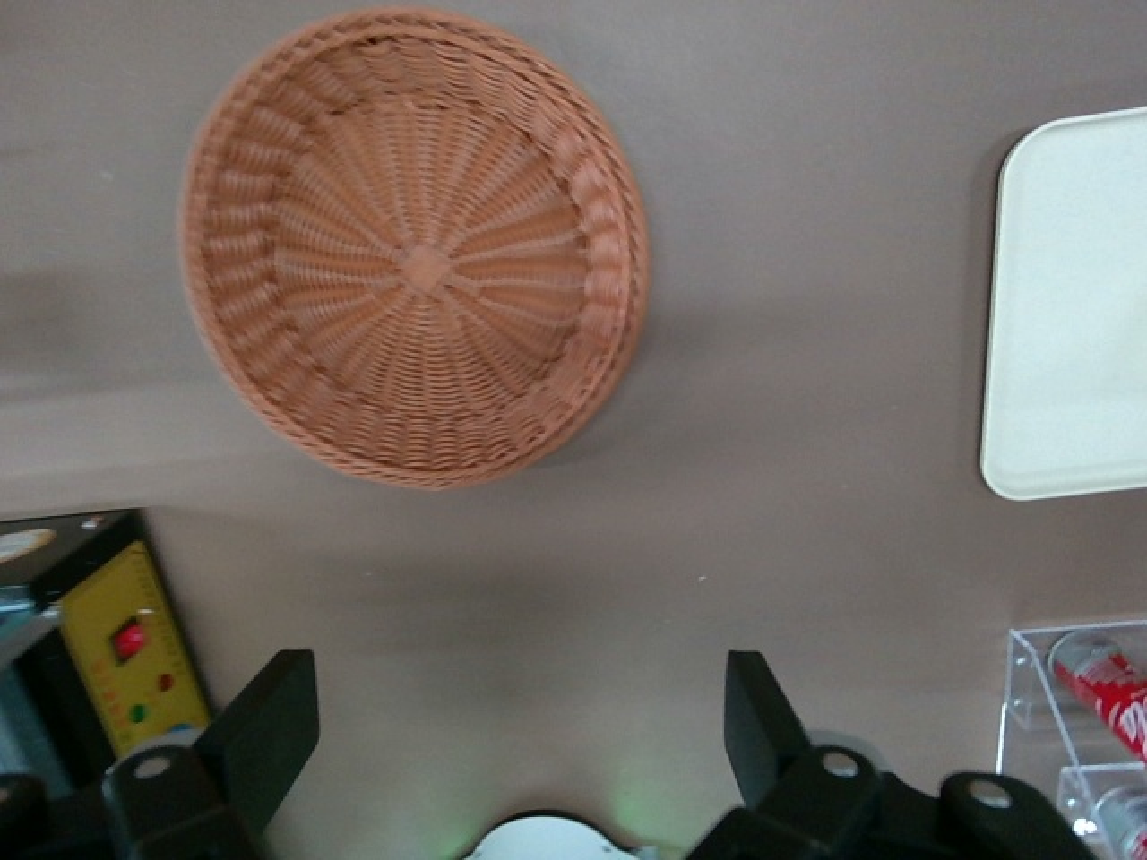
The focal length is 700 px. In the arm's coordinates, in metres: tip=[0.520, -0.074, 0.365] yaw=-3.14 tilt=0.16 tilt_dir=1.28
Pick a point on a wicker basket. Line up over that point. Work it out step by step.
Wicker basket: pixel (416, 258)
Going straight down, the gripper lands at: (578, 366)
Offset right in the image: about -0.113 m
Offset up in the image: about 0.071 m
Image right, in the arm's axes = (cos(yaw), sin(yaw)) = (cos(-3.14), sin(-3.14)) = (-1.000, -0.002)
Image up, in the arm's axes = (-sin(yaw), cos(yaw)) = (0.002, -1.000)
Move = offset right * image right + offset up * image up = -0.113 * (-1.000, -0.002) + 0.071 * (0.002, -1.000) = (0.113, -0.071) m
New position = tip + move = (0.520, -0.074) + (0.113, -0.071) = (0.633, -0.145) m
Distance to move = sqrt(0.113^2 + (-0.071)^2) = 0.133 m
Lined up before the move (within 0.02 m)? 0.133 >= 0.02, so no
